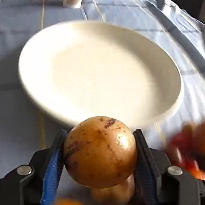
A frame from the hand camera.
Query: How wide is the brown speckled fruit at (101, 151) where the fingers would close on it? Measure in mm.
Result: Around 42 mm.
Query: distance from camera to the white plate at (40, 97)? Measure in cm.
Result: Around 23 cm.
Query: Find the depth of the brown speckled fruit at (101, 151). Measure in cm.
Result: Around 9 cm.
